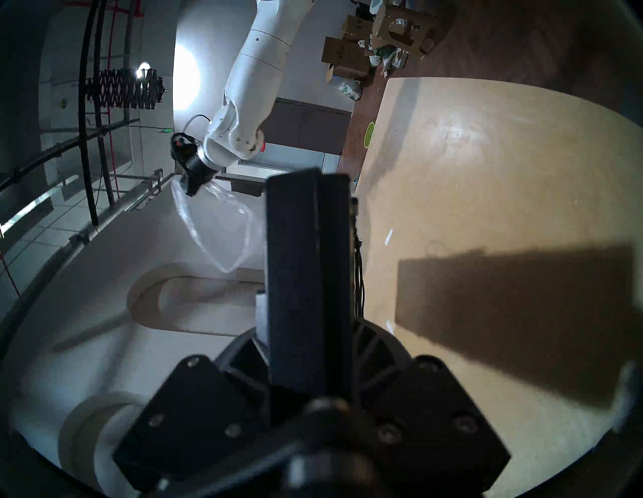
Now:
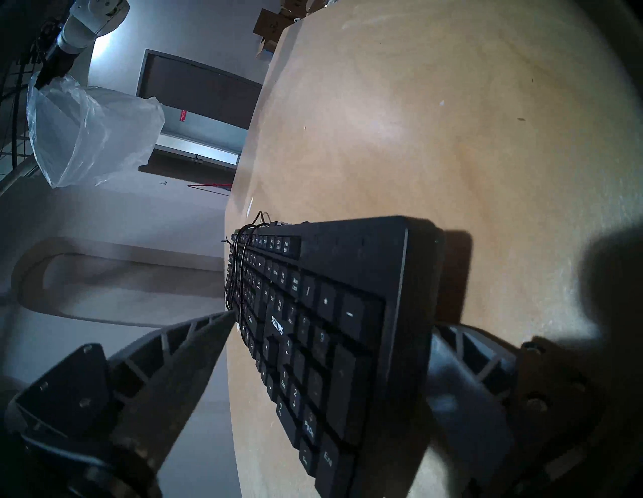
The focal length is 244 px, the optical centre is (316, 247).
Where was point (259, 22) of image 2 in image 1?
[325, 51]
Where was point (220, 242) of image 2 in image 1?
hidden
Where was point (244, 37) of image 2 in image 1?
[312, 66]
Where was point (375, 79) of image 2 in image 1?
[528, 168]
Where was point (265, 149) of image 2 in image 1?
[401, 191]
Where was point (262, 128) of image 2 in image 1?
[390, 171]
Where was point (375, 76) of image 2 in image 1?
[527, 165]
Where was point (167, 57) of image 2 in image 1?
hidden
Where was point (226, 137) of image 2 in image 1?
[303, 161]
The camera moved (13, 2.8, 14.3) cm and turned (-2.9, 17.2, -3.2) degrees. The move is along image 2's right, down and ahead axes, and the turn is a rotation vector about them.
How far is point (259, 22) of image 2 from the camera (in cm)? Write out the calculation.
In image 1: (325, 51)
Lens distortion: too large to triangulate
Depth ≈ 248.0 cm
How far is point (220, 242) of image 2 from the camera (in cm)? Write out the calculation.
In image 1: hidden, so can't triangulate
Depth ≈ 240.2 cm
